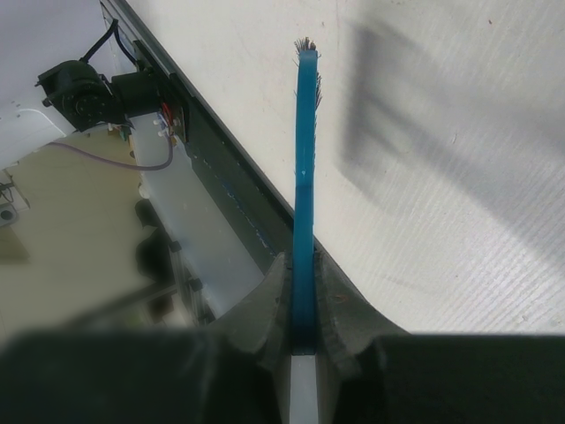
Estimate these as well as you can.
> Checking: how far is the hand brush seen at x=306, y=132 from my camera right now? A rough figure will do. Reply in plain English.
The distance between the lens and the hand brush seen at x=306, y=132 is 14 cm.
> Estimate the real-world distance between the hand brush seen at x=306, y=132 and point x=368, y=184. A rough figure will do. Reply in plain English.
The segment joining the hand brush seen at x=306, y=132 and point x=368, y=184 has a length of 13 cm.
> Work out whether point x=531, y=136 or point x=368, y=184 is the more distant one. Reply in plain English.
Looking at point x=531, y=136 and point x=368, y=184, the one further back is point x=368, y=184.
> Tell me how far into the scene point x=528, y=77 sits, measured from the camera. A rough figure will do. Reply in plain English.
Point x=528, y=77 lies at roughly 15 cm from the camera.
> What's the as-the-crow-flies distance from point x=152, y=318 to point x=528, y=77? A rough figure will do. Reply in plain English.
The real-world distance between point x=152, y=318 and point x=528, y=77 is approximately 294 cm.
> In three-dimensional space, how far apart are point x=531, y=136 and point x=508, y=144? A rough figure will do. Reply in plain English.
Going straight from point x=531, y=136 to point x=508, y=144 covers 1 cm.
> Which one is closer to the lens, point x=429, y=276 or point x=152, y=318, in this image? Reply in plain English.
Comparing point x=429, y=276 and point x=152, y=318, the smaller distance from the camera belongs to point x=429, y=276.
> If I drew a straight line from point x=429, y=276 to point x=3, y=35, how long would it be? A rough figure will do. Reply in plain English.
The segment joining point x=429, y=276 and point x=3, y=35 has a length of 85 cm.
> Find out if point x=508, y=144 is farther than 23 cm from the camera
No.
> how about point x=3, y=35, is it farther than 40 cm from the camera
Yes.
